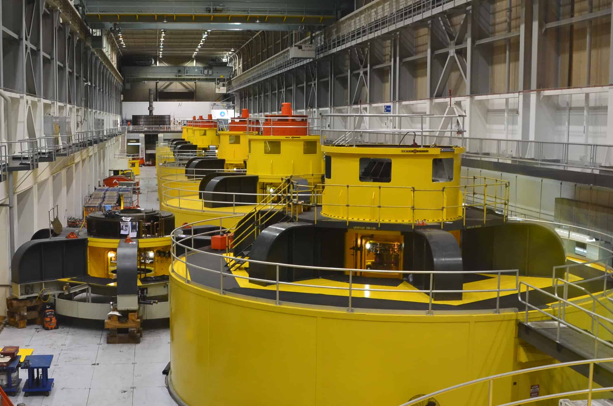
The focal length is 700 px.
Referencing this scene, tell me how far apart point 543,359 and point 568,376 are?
1.53 ft

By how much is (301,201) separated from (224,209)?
247 inches

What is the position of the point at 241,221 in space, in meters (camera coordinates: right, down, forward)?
(-1.53, 0.43, 16.27)

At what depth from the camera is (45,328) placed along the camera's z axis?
19092mm

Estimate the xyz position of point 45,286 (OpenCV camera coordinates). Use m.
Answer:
(-7.97, 2.54, 20.55)

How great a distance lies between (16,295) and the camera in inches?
790

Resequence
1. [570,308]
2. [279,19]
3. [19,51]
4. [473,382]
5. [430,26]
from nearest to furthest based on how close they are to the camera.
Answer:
[473,382] < [570,308] < [19,51] < [430,26] < [279,19]

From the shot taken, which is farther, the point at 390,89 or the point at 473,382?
the point at 390,89

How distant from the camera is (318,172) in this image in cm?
2630

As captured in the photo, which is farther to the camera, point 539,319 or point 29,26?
point 29,26

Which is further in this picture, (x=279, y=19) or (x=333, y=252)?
(x=279, y=19)

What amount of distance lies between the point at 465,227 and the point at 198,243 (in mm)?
7936

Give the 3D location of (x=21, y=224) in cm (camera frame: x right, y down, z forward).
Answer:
(-988, 76, 2327)

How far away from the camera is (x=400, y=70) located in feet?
113

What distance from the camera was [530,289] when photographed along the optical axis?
43.6 ft

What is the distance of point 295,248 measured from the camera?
48.3ft

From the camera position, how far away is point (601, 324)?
37.0 feet

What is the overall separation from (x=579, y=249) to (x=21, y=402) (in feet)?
53.1

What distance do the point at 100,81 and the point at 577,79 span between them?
41951 mm

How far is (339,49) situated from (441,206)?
87.1 feet

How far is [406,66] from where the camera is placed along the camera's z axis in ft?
113

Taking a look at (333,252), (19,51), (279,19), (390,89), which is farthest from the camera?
(279,19)

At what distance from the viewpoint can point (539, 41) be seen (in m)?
22.9
